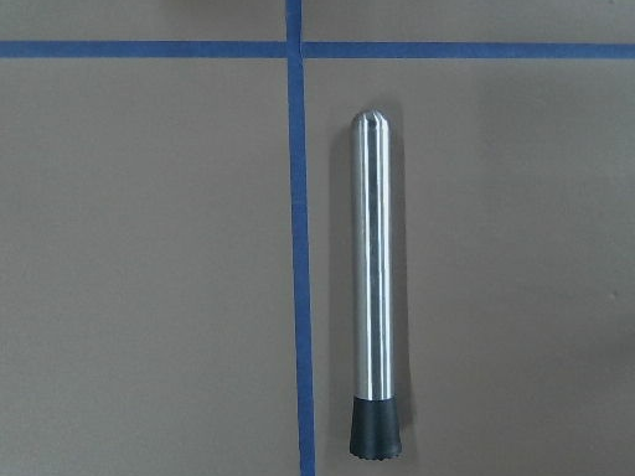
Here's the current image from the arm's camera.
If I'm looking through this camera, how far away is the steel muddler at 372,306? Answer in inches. 13.6 inches
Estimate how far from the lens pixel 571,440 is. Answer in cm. 37.5 centimetres
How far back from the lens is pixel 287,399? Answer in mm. 361 millimetres
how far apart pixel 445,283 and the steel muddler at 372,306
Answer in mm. 54 millimetres
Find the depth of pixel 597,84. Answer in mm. 369 millimetres
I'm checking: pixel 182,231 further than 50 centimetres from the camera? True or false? false
